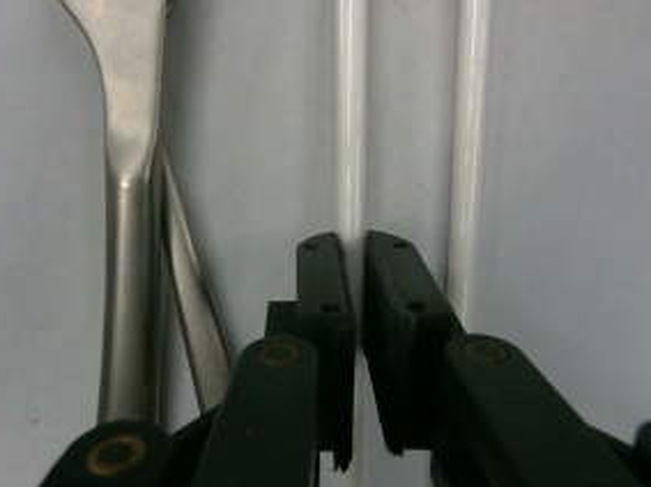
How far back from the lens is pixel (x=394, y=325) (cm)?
7.6 cm
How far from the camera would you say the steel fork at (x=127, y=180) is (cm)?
10.2 cm
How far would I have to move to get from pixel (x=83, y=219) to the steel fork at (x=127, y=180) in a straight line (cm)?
2.2 cm
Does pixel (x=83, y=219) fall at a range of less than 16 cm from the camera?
yep
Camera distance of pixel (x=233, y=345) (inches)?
4.7 in
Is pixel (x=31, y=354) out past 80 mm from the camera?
yep
